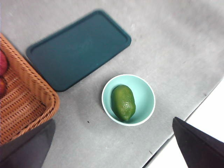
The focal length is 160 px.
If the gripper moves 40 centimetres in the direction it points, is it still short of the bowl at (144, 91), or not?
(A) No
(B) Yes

A

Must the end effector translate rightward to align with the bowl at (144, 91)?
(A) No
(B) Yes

B

